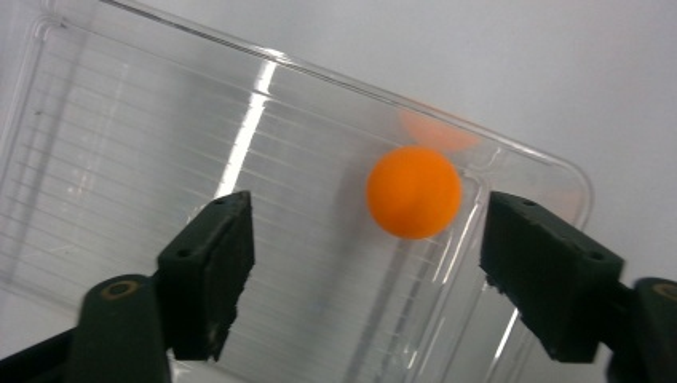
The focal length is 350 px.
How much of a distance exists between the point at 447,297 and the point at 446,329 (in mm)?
18

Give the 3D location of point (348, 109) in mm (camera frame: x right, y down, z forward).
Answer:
(5, -43, 181)

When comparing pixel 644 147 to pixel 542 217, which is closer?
pixel 542 217

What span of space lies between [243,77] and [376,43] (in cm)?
7.2

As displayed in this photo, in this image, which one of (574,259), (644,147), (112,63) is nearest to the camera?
(574,259)

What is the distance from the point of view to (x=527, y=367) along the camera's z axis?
182 millimetres

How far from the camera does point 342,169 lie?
18.3 centimetres

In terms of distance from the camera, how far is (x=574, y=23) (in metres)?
0.17

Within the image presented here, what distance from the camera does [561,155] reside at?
17.3 centimetres

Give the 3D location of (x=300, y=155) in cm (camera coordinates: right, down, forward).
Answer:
(-2.0, -1.9, 18.4)

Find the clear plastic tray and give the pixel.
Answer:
(120, 160)

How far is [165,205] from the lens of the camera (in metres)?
0.19

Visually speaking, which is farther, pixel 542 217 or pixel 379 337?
pixel 379 337

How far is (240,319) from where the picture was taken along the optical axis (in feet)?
0.64

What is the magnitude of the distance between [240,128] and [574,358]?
0.17 metres

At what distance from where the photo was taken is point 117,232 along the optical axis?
19.7 centimetres

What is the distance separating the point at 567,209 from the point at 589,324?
125mm

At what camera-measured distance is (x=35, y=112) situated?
19.8cm
